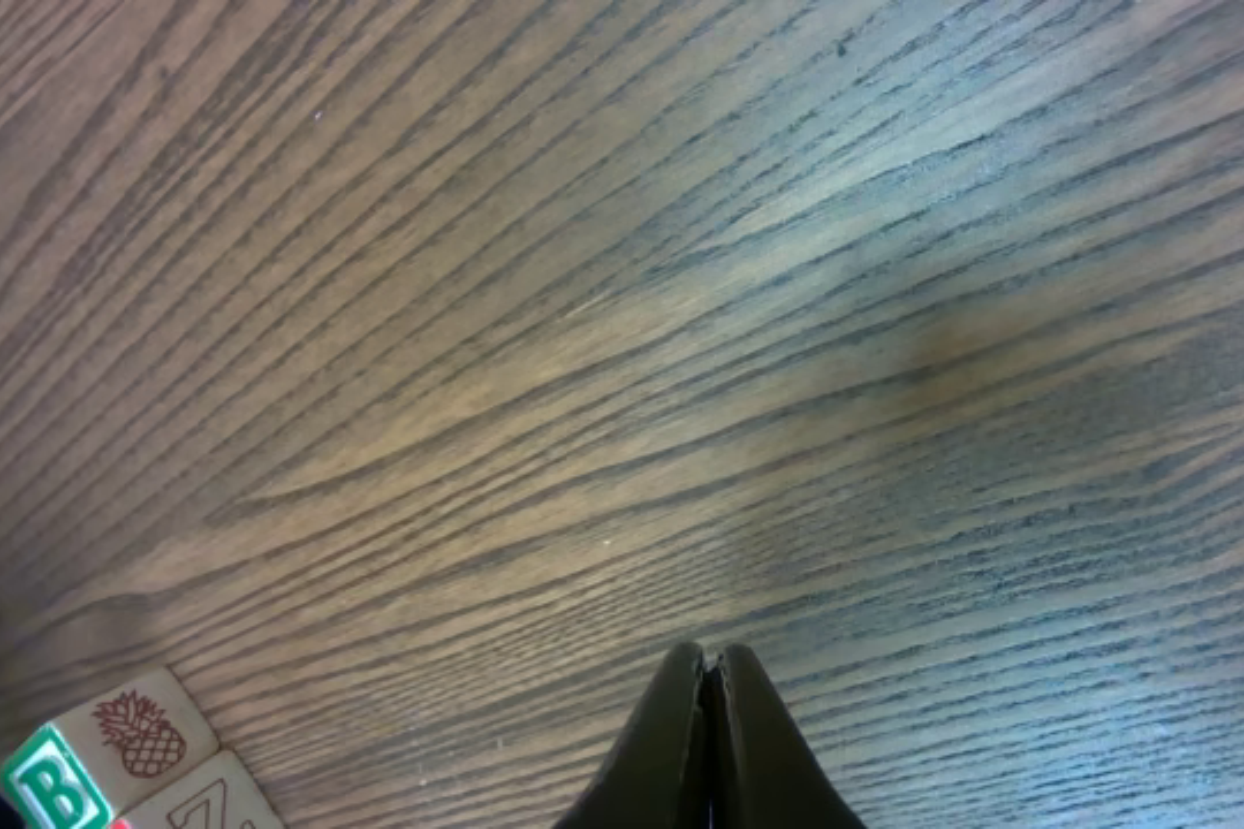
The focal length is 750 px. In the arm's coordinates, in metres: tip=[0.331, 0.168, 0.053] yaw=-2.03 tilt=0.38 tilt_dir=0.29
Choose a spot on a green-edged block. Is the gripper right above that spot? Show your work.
Green-edged block: pixel (51, 791)
Spot straight below the gripper: (787, 534)
Error right in the picture ≈ -0.181 m
Error up in the picture ≈ -0.075 m
Picture right, in the arm's axes = (cos(yaw), sin(yaw)) = (cos(-2.03), sin(-2.03)) = (-0.443, -0.896)
Picture up, in the arm's axes = (-sin(yaw), cos(yaw)) = (0.896, -0.443)
Move = error right * picture right + error up * picture up = -0.181 * (-0.443, -0.896) + (-0.075) * (0.896, -0.443) = (0.013, 0.195) m
New position = tip + move = (0.331, 0.168) + (0.013, 0.195) = (0.344, 0.363) m
Distance to move = sqrt(0.013^2 + 0.195^2) = 0.195 m
Lined up (within 0.02 m)? 0.195 >= 0.02, so no
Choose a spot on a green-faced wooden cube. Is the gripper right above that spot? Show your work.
Green-faced wooden cube: pixel (111, 751)
Spot straight below the gripper: (787, 534)
Error right in the picture ≈ -0.168 m
Error up in the picture ≈ -0.065 m
Picture right, in the arm's axes = (cos(yaw), sin(yaw)) = (cos(-2.03), sin(-2.03)) = (-0.443, -0.896)
Picture up, in the arm's axes = (-sin(yaw), cos(yaw)) = (0.896, -0.443)
Move = error right * picture right + error up * picture up = -0.168 * (-0.443, -0.896) + (-0.065) * (0.896, -0.443) = (0.016, 0.179) m
New position = tip + move = (0.331, 0.168) + (0.016, 0.179) = (0.347, 0.347) m
Distance to move = sqrt(0.016^2 + 0.179^2) = 0.180 m
Lined up (within 0.02 m)? 0.180 >= 0.02, so no
